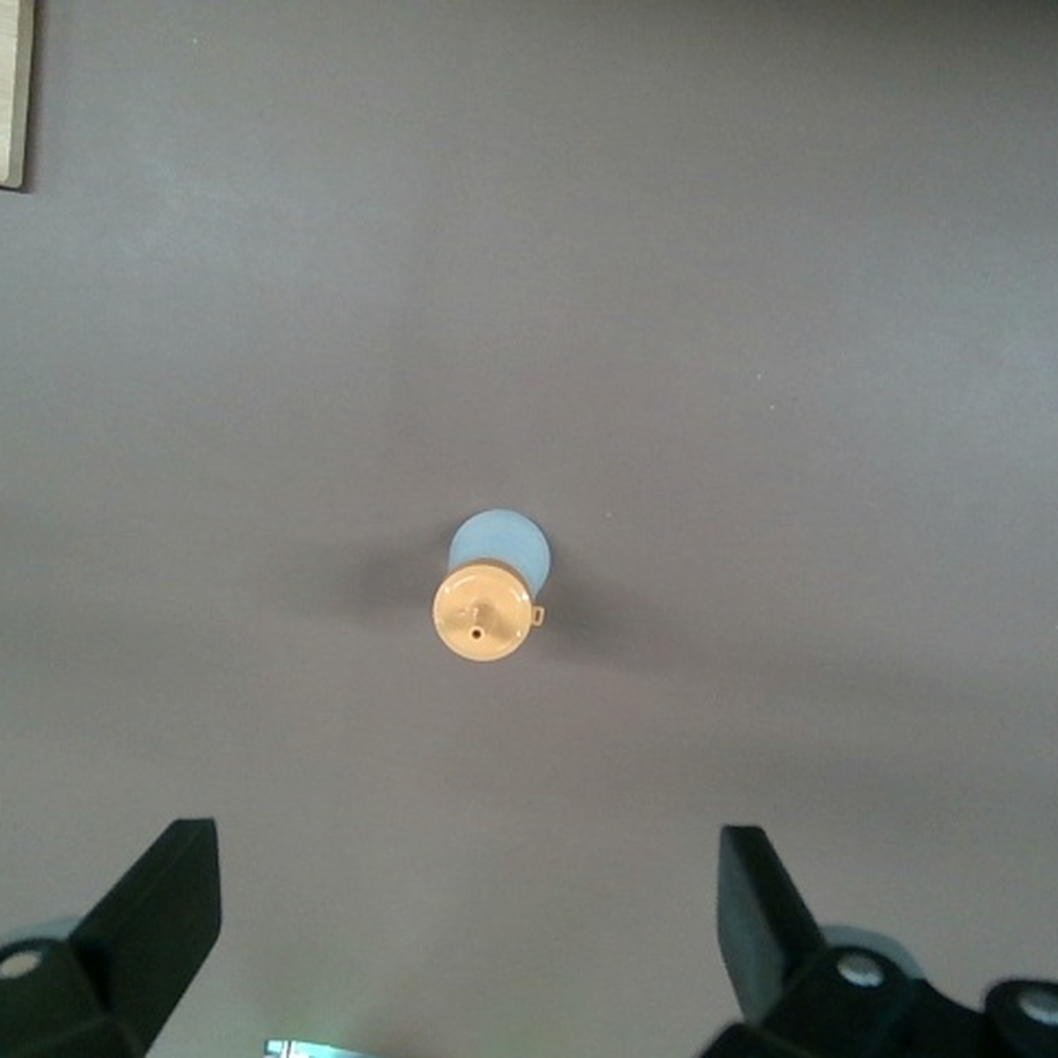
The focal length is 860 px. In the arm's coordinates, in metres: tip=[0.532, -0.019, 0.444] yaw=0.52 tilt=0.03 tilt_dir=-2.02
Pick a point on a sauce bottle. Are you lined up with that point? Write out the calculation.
Sauce bottle: at (488, 591)
Spot straight below the gripper: (528, 539)
Error right in the picture ≈ -0.018 m
Error up in the picture ≈ -0.010 m
Picture right, in the arm's axes = (cos(yaw), sin(yaw)) = (cos(0.52), sin(0.52)) = (0.868, 0.497)
Picture up, in the arm's axes = (-sin(yaw), cos(yaw)) = (-0.497, 0.868)
Move = error right * picture right + error up * picture up = -0.018 * (0.868, 0.497) + (-0.010) * (-0.497, 0.868) = (-0.011, -0.018) m
Target = tip + move = (0.532, -0.019) + (-0.011, -0.018) = (0.521, -0.037) m
Length of the move = sqrt((-0.011)^2 + (-0.018)^2) = 0.021 m
Lined up (within 0.02 m)? 0.021 >= 0.02, so no
